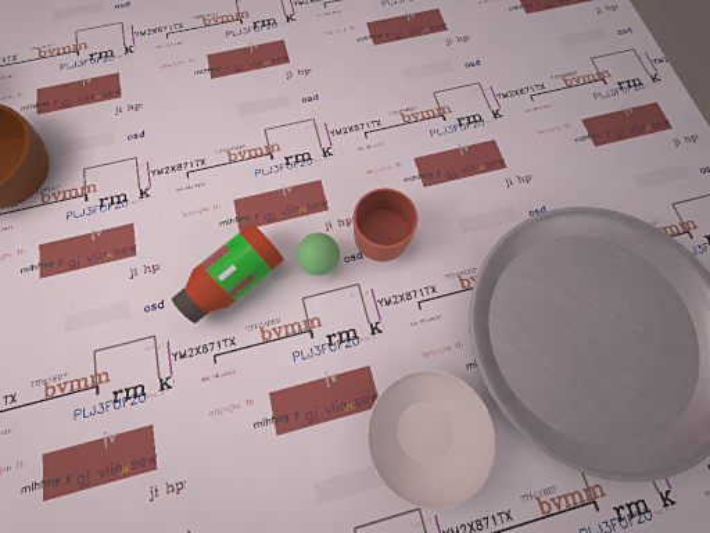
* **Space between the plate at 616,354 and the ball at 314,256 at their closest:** 122 mm
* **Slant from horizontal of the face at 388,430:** 36°
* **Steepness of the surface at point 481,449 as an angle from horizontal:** 45°
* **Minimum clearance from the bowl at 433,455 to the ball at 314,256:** 109 mm
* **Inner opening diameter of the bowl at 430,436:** 98 mm
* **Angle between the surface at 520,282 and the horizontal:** 0°
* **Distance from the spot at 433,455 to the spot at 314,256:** 195 mm
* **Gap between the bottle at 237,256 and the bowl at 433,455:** 143 mm
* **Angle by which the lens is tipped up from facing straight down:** 17°
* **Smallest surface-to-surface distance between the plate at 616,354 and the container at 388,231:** 67 mm
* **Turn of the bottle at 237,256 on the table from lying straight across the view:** 43°
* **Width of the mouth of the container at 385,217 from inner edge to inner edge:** 53 mm
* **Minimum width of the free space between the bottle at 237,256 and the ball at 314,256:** 12 mm
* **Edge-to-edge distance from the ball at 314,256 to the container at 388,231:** 18 mm
